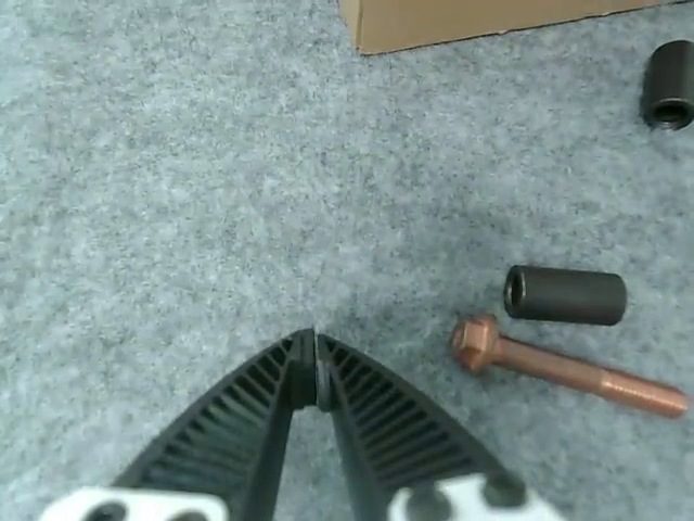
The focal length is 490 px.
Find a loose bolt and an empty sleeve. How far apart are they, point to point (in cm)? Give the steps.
Loose bolt: at (564, 375), depth ~ 15.5 cm
Empty sleeve: at (564, 295), depth ~ 15.8 cm
Offset across the image ~ 2.5 cm
Depth offset = 15.8 - 15.5 = 0.3 cm
Straight-line distance = sqrt(offset across the image**2 + depth offset**2) = sqrt(2.5**2 + 0.3**2) = 2.5 cm
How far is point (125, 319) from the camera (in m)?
0.163
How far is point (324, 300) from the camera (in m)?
0.169
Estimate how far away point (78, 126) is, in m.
0.191
